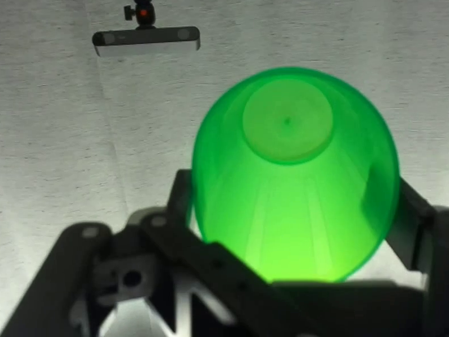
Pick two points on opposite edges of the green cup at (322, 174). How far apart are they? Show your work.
Real size ≈ 7.1 cm
Edge pixels: (191, 173), (399, 175)
Size in pixels = √((399 − 191)² + (175 − 173)²) = 208 px
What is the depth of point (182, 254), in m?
0.10
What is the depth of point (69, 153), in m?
1.00
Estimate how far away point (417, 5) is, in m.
0.97
